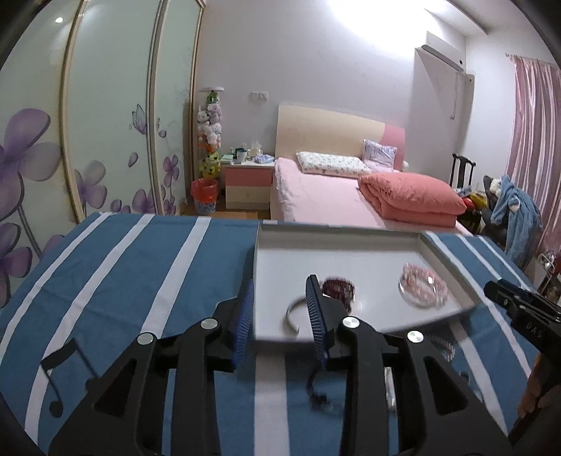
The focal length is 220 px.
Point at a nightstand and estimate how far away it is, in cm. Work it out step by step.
Pixel: (248, 181)
Edges: (246, 209), (248, 161)
Apparent size = √((248 - 246)² + (209 - 161)²) = 48 px
Real size ≈ 46.6 cm
Distance from the camera = focal length × real size / apparent size = 220 × 46.6 / 48 = 213.6 cm
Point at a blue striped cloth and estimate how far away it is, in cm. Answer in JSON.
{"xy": [123, 276], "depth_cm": 24.9}
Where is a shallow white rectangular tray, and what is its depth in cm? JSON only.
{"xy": [371, 259], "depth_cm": 34.3}
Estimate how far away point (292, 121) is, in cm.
198.7
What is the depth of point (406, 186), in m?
1.162
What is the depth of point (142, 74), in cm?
89.7
